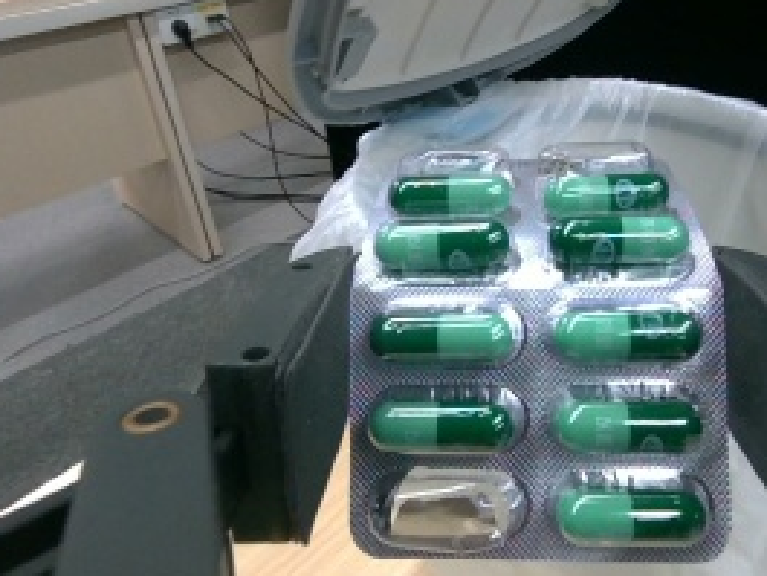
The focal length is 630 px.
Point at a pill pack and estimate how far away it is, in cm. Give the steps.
Pixel: (536, 371)
Edge pixels: (351, 351), (722, 351)
Apparent size = 722 - 351 = 371 px
Actual size ≈ 5.4 cm
Depth = focal length · actual size / apparent size = 630 · 5.4 / 371 = 9.2 cm
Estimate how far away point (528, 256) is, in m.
0.098
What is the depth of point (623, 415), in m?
0.087
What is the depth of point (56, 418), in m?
1.276
